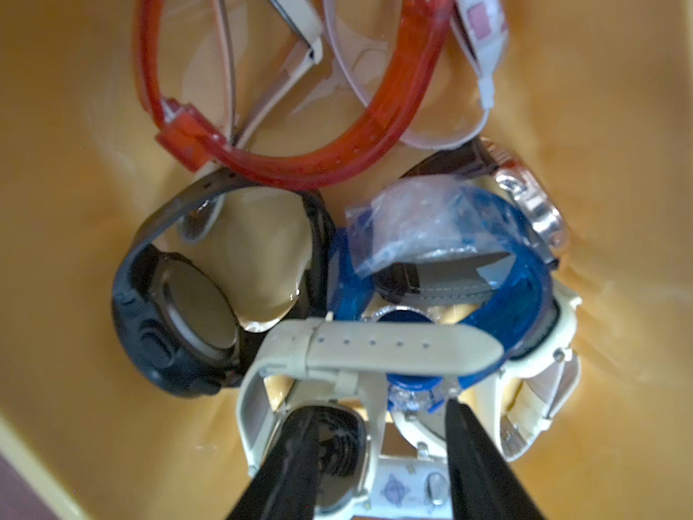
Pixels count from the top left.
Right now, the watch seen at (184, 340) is 6.4 centimetres from the gripper tips.
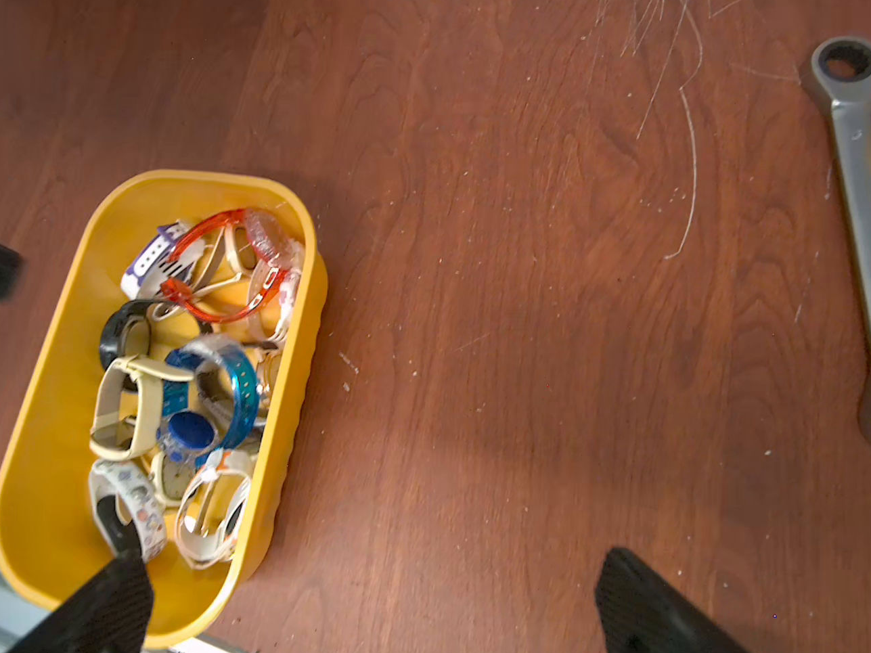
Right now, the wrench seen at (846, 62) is 41.7 centimetres from the gripper tips.
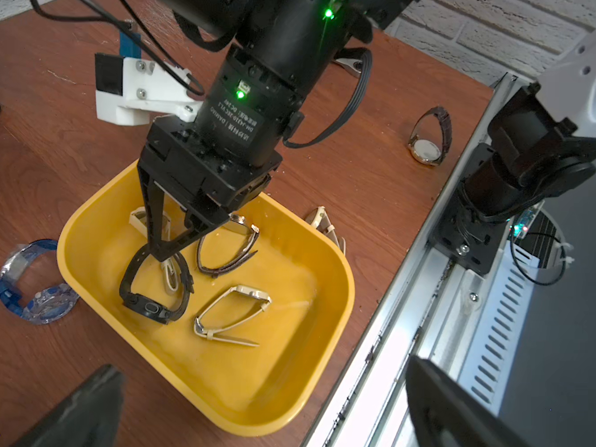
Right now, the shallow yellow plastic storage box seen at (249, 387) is 20.4 centimetres from the gripper tips.
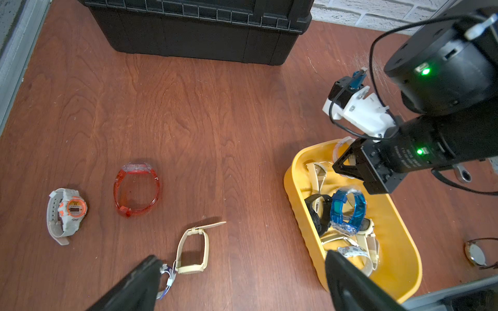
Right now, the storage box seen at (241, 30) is 38.2 centimetres from the gripper tips.
